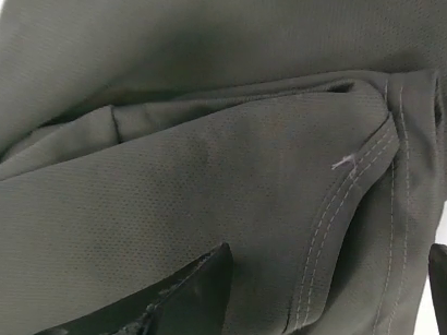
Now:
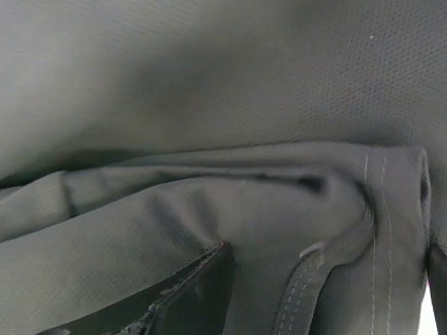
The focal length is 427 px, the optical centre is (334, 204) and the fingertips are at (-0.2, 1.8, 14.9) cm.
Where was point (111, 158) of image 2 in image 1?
[154, 96]
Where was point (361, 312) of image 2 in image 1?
[381, 234]
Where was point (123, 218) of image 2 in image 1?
[163, 145]
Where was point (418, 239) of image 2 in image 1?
[434, 160]
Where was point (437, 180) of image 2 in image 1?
out of view
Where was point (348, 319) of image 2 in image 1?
[369, 240]
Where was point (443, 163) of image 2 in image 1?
out of view
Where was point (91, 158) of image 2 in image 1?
[135, 96]
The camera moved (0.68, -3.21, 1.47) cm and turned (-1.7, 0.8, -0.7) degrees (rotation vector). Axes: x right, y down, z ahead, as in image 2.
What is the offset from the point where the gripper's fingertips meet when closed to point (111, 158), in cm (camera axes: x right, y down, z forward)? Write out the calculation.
Match in image 1: (154, 96)
Lens distortion: small
Corrected for the turn = (154, 96) rotated by (1.7, -0.8, 0.7) degrees = (147, 79)
Shift in y = 79 - 158 = -79 px
Pixels from centre = 79 - 204 = -125 px
Depth = (focal length × move down - pixels from centre × move ahead) / shift = (427 × (-3.21) - (-125) × 1.47) / (-79) = (-1370.67 - (-183.75)) / (-79) = -1186.92 / (-79) = 15.0 cm
Right of the camera = (x - centre x) × depth / focal length = (111 - 334) × 15.0 / 427 = -7.8 cm
Down from the camera = (y - centre y) × depth / focal length = (158 - 204) × 15.0 / 427 = -1.6 cm
From the fingertips = (right, down, depth) - fingertips = (-7.8, -1.6, 15.0) - (-0.2, 1.8, 14.9) = (-7.6, -3.4, 0.1) cm
Would the fingertips close on that exact spot? no
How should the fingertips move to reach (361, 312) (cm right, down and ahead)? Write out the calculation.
Match in image 1: (381, 234)
Lens distortion: small
Corrected for the turn = (381, 234) rotated by (1.7, -0.8, 0.7) degrees = (375, 222)
Shift in y = 222 - 312 = -90 px
Pixels from centre = 222 - 204 = 18 px
Depth = (focal length × move down - pixels from centre × move ahead) / shift = (427 × (-3.21) - 18 × 1.47) / (-90) = (-1370.67 - 26.46) / (-90) = -1397.13 / (-90) = 15.5 cm
Right of the camera = (x - centre x) × depth / focal length = (361 - 334) × 15.5 / 427 = 1.0 cm
Down from the camera = (y - centre y) × depth / focal length = (312 - 204) × 15.5 / 427 = 3.9 cm
From the fingertips = (right, down, depth) - fingertips = (1.0, 3.9, 15.5) - (-0.2, 1.8, 14.9) = (1.2, 2.1, 0.6) cm
Would the fingertips close on that exact spot? no
